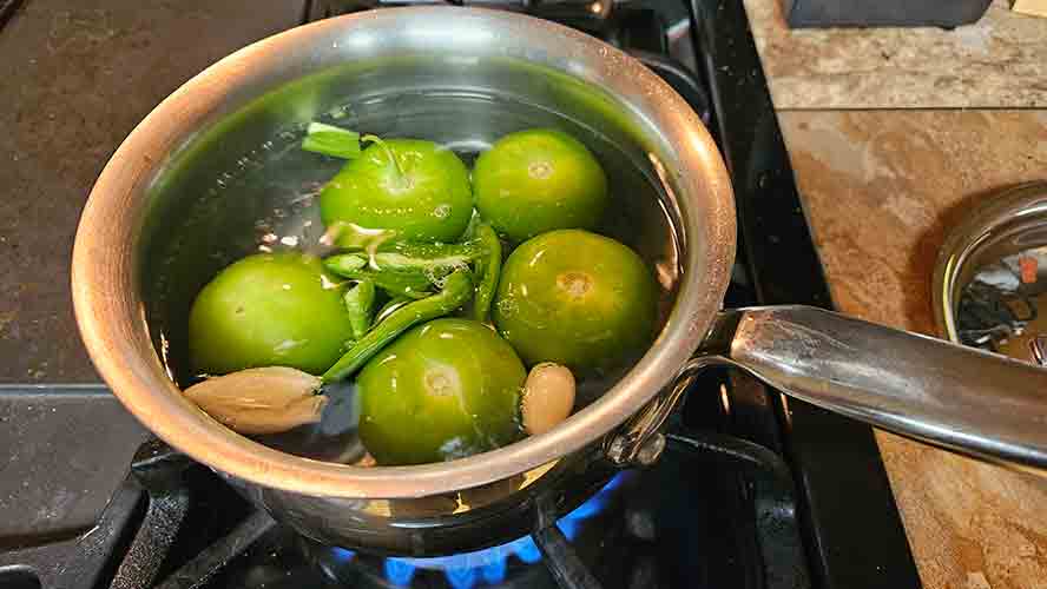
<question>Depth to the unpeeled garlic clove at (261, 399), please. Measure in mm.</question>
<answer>348 millimeters.</answer>
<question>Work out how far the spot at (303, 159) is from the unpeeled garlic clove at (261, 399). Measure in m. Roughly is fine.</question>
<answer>0.10 meters.</answer>
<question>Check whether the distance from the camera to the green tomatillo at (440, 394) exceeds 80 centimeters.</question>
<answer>No.</answer>
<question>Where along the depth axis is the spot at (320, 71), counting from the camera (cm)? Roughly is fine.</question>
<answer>40 centimeters.</answer>
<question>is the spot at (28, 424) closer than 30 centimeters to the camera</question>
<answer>No.</answer>
